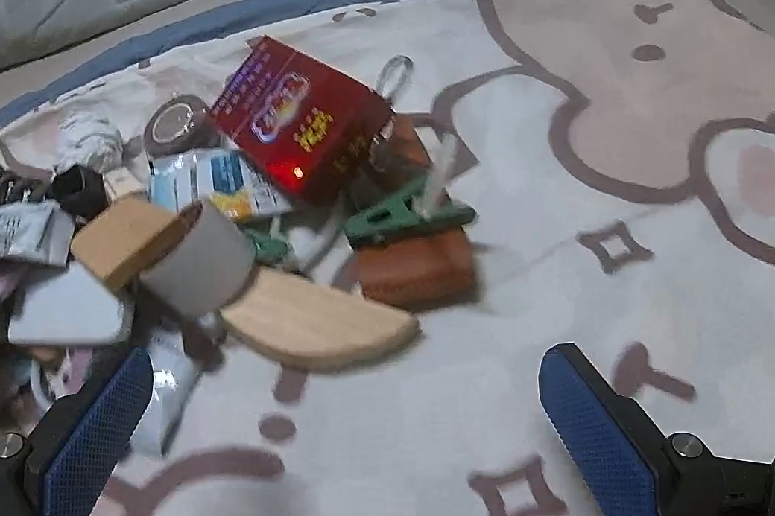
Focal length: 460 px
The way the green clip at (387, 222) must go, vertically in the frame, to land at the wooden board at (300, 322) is down.
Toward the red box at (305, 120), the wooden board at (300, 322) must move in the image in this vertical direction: up.
